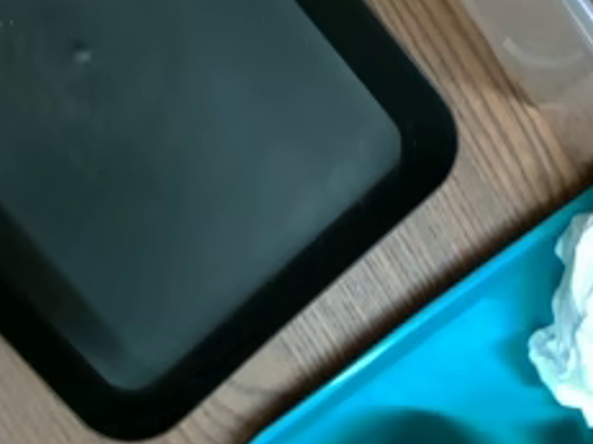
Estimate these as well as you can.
| pixel 476,340 → pixel 401,162 length (millimetres) | 87 |
| range pixel 175,219 to pixel 332,193 (millimetres) | 68 |
| distance pixel 347,16 to pixel 52,414 (millimetres) | 210 |
| distance from camera to pixel 52,414 (millimetres) | 346 |
| distance from camera to pixel 332,193 (millimetres) | 363 |
